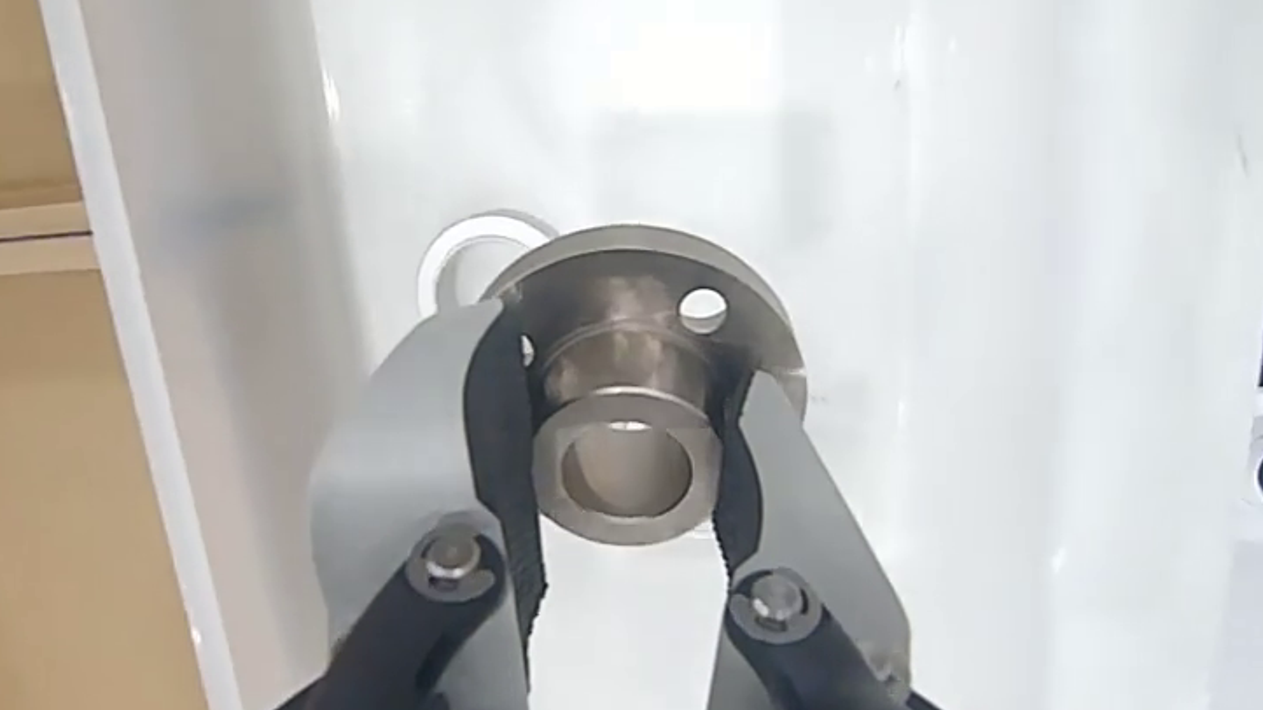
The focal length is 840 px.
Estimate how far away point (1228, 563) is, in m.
0.258
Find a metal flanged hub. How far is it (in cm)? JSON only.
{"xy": [642, 326], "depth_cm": 12.3}
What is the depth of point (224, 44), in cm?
21.2
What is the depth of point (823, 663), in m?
0.083
